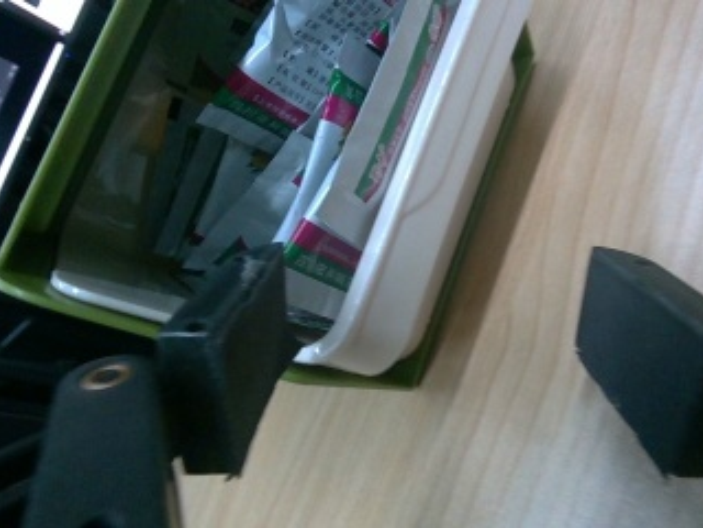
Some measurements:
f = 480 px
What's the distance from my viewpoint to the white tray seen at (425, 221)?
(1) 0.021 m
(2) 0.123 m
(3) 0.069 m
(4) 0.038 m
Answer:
2
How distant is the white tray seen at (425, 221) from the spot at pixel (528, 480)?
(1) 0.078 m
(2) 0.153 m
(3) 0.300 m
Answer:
1
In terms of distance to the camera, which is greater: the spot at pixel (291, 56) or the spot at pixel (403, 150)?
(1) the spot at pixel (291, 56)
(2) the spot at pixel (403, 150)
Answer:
1
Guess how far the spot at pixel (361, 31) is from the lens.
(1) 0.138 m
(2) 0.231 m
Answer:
1
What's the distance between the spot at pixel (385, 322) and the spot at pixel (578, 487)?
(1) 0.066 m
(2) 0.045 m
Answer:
1
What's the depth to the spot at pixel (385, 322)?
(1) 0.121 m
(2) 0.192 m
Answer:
1
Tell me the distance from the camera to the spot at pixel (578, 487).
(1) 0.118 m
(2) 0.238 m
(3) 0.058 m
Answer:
1
